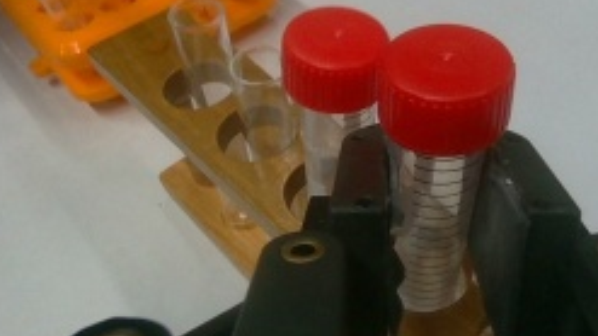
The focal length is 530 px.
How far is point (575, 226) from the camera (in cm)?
7.2
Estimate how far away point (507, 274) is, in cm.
7.7
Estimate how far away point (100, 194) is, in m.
0.241
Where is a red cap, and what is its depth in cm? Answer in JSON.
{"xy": [446, 78], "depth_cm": 6.5}
